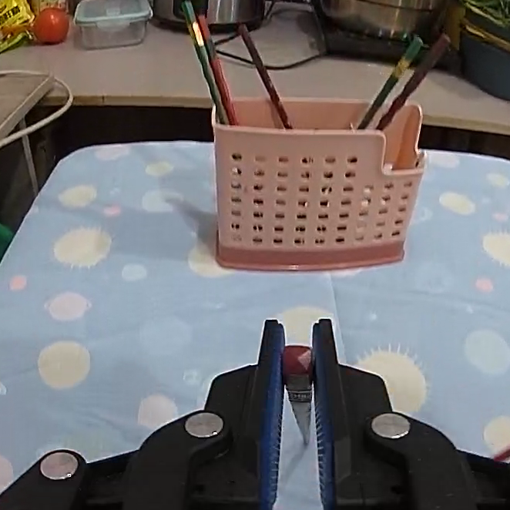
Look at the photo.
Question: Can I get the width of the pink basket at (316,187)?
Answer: 18.0 cm

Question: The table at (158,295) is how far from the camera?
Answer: 40.5 cm

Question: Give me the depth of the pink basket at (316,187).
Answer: 39.9 cm

